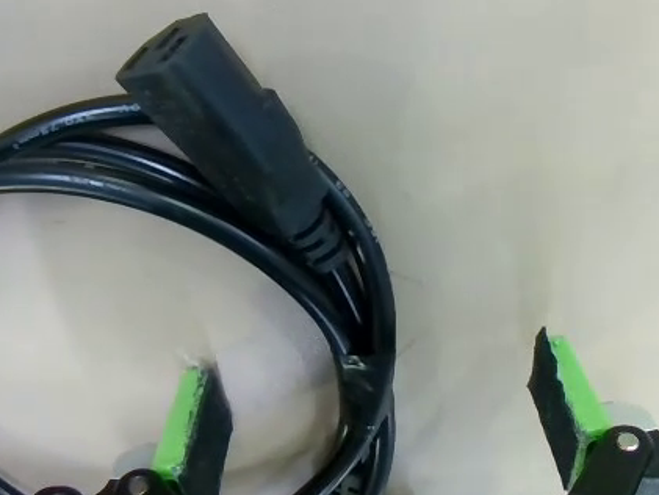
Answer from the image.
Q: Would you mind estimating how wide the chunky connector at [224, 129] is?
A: About 20 millimetres across.
